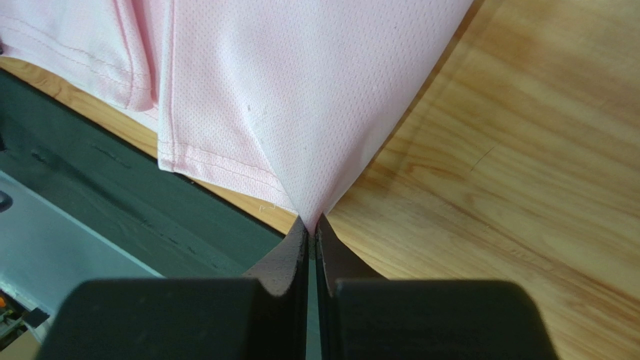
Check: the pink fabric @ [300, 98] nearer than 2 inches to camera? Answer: No.
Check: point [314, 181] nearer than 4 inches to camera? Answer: No.
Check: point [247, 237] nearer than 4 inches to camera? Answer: No.
